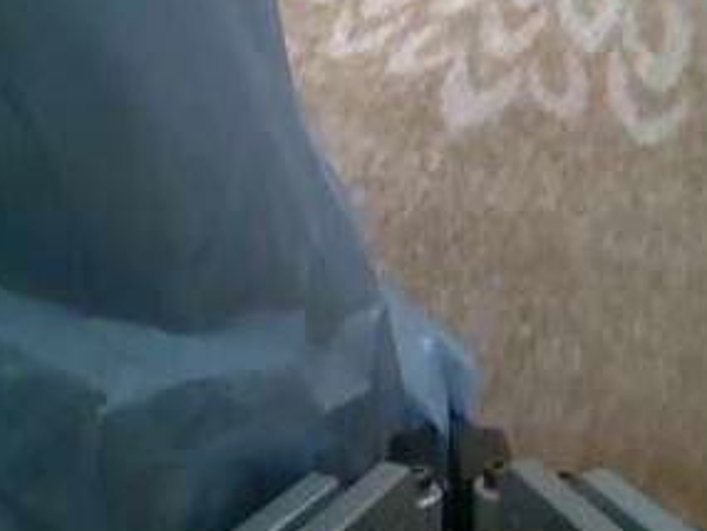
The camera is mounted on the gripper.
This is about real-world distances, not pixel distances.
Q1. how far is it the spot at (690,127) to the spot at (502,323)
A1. 13.0 centimeters

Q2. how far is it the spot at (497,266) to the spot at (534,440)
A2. 7.3 centimeters

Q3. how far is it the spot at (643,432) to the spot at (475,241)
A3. 10.8 centimeters

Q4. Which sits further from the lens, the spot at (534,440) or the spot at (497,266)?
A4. the spot at (497,266)

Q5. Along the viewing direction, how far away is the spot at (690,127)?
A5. 39.4 centimeters

